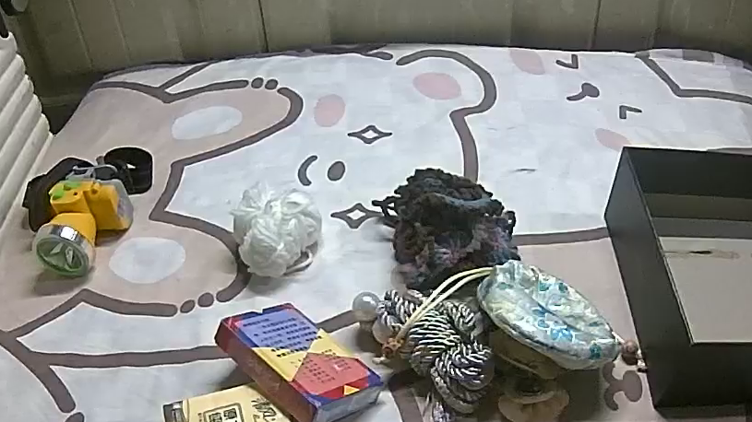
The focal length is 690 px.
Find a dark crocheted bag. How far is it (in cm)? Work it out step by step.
Location: (447, 216)
Edge pixels: (391, 240), (500, 202)
Size in pixels = sqrt((500 - 391)^2 + (240 - 202)^2) = 115 px
True size ≈ 8.1 cm
Distance from the camera = focal length * true size / size in pixels = 690 * 8.1 / 115 = 48.6 cm
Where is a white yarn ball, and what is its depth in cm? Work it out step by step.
Location: (279, 226)
Edge pixels: (232, 231), (322, 231)
Size in pixels = 322 - 232 = 90 px
True size ≈ 6.4 cm
Distance from the camera = focal length * true size / size in pixels = 690 * 6.4 / 90 = 49.1 cm
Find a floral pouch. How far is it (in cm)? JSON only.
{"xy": [544, 315], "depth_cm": 39.8}
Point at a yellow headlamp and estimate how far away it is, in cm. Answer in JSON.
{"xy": [78, 221], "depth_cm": 49.2}
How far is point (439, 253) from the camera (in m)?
0.451
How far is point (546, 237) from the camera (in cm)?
49.2
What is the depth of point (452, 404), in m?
0.410
